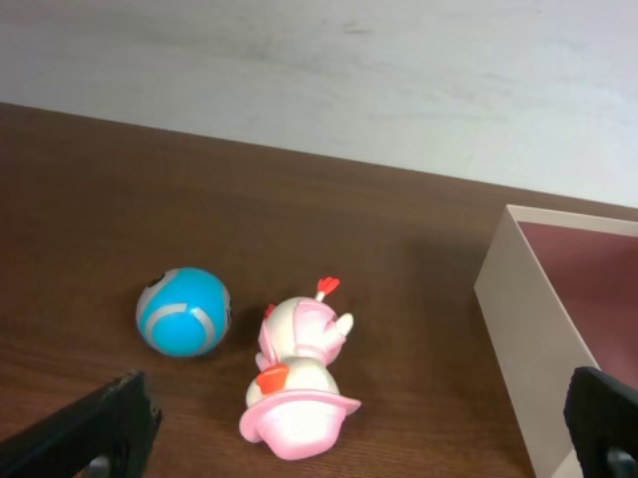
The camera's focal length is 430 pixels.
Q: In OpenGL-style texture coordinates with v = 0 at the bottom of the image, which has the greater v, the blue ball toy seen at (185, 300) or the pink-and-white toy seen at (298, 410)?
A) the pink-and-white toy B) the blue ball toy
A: B) the blue ball toy
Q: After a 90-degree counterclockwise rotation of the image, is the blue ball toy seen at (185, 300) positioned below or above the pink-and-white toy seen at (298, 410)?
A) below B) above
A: A) below
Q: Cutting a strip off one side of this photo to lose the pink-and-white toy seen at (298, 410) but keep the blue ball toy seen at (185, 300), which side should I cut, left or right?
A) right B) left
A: A) right
